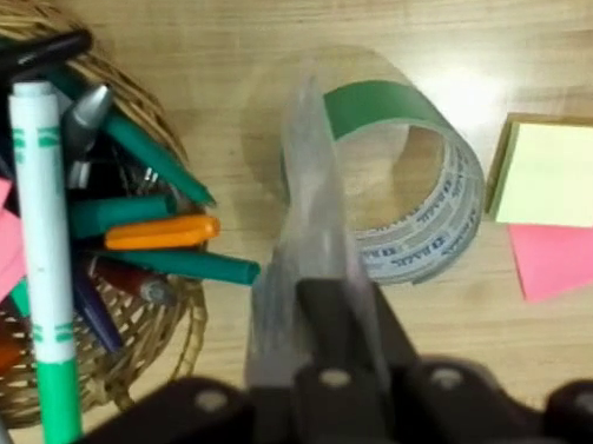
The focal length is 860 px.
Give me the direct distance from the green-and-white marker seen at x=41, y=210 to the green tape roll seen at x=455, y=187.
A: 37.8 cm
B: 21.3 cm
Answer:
B
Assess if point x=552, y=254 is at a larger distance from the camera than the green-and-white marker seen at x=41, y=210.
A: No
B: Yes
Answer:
B
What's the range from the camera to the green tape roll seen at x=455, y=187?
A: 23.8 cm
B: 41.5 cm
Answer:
B
